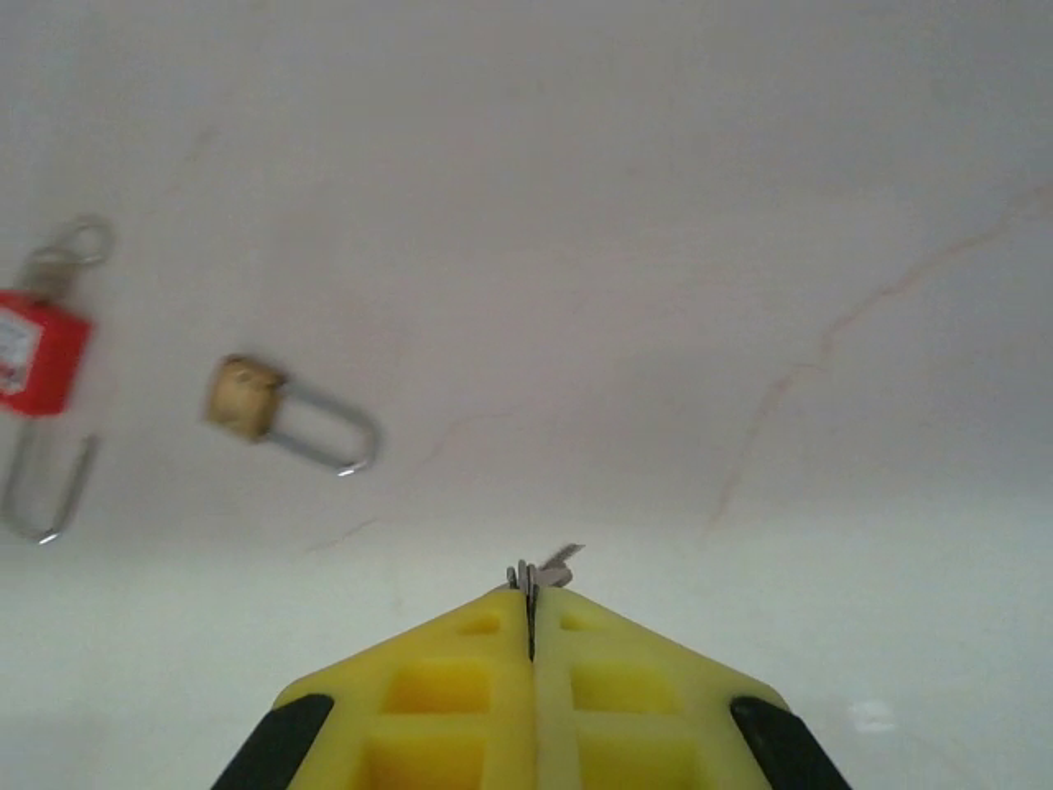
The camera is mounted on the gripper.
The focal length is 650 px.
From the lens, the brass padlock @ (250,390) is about 10.2in away.
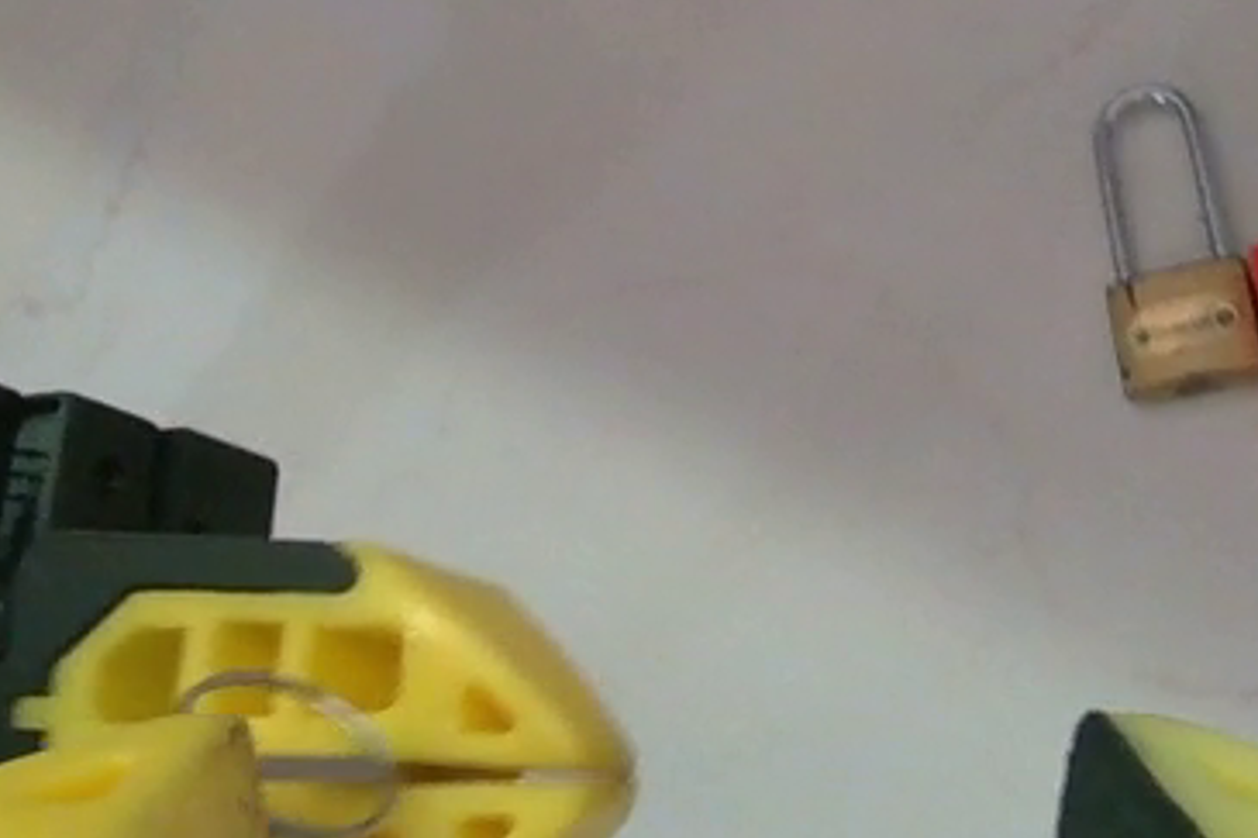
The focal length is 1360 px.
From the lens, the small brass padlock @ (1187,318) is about 11.2in away.
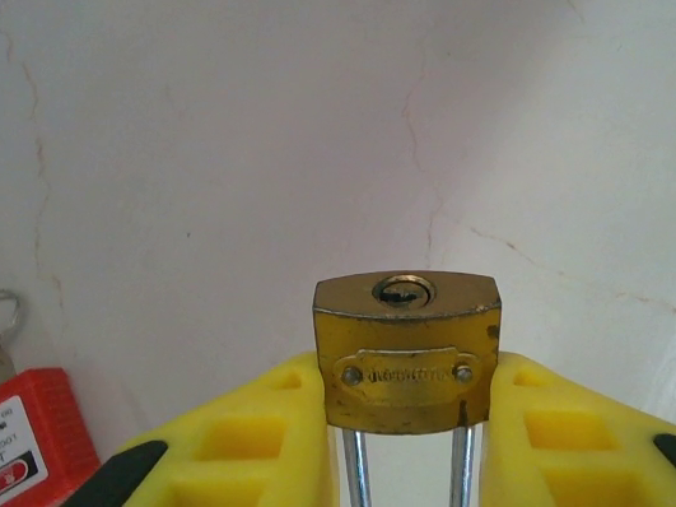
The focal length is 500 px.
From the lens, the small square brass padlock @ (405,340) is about 3.1in away.
